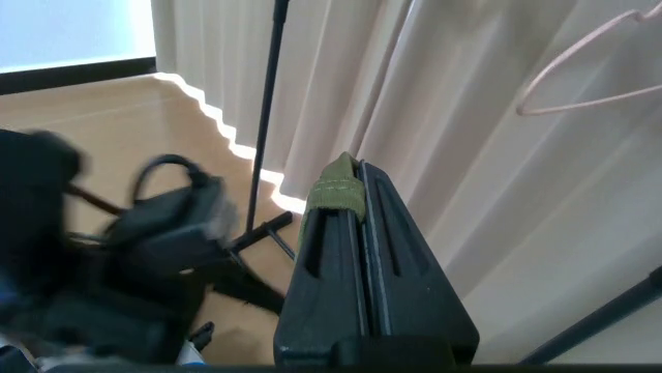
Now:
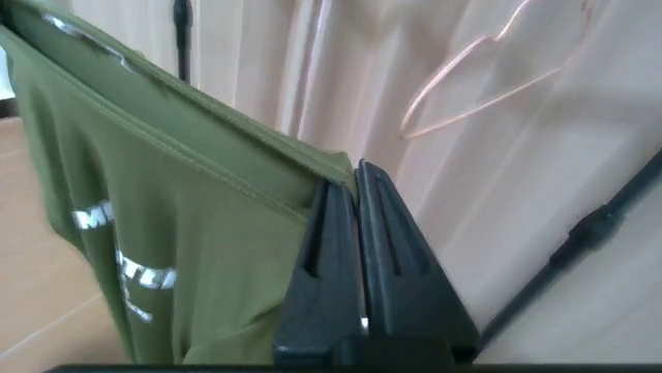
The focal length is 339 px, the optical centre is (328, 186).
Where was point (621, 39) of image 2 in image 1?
out of view
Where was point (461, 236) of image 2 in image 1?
[530, 245]
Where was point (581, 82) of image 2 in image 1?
out of view
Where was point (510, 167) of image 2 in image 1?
[602, 177]
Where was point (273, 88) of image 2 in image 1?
[355, 70]
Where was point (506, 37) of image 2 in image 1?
[625, 32]
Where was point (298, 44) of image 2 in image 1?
[388, 26]
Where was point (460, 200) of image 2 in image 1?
[536, 206]
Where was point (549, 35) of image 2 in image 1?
out of view
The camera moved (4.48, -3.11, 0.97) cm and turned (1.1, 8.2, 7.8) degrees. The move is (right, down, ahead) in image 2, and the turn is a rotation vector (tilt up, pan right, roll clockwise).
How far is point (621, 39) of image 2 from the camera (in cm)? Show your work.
Same point in image 1: out of view, so can't triangulate
Depth by eye ≈ 54.9 cm
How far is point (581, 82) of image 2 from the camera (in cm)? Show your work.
Same point in image 1: out of view, so can't triangulate
Depth by eye ≈ 60.1 cm
